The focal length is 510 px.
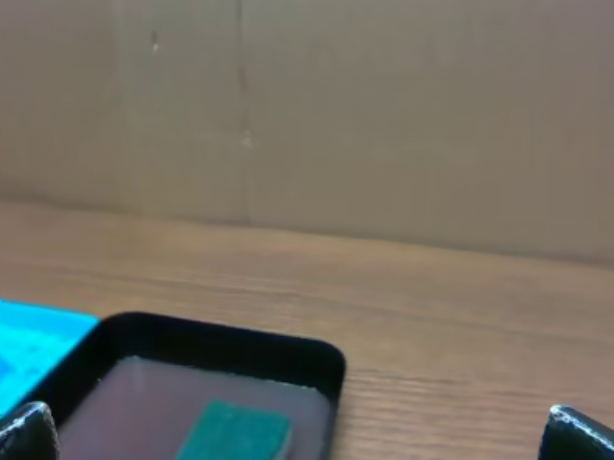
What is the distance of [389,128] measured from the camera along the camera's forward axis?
1.909 ft

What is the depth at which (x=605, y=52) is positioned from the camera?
51.7cm

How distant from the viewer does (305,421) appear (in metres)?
0.34

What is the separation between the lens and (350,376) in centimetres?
39.0

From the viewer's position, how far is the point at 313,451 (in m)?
0.32

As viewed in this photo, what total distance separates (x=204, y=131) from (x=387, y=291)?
29.5 centimetres

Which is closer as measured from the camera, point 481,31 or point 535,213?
point 481,31

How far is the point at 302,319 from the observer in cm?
46.2

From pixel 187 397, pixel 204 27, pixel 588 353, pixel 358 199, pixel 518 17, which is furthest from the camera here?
pixel 358 199

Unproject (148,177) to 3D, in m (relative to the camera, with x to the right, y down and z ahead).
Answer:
(-0.208, -0.068, 0.657)

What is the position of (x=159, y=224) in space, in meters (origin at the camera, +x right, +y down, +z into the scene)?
(-0.192, -0.007, 0.651)

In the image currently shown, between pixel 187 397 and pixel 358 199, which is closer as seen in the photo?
pixel 187 397

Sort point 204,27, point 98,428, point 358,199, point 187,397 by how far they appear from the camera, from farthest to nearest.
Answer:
point 358,199, point 204,27, point 187,397, point 98,428

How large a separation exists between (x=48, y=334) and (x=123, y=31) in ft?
1.18

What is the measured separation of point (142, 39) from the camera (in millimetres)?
582

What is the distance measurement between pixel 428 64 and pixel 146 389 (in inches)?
16.75

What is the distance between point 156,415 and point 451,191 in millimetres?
417

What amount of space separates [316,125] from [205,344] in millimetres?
312

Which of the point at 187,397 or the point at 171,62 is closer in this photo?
the point at 187,397

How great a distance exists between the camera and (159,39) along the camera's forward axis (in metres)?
0.58

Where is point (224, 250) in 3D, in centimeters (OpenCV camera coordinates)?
(-9.7, 2.5, 58.7)

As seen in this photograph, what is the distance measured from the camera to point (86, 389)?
0.35 m

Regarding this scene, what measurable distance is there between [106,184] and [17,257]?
0.16 meters
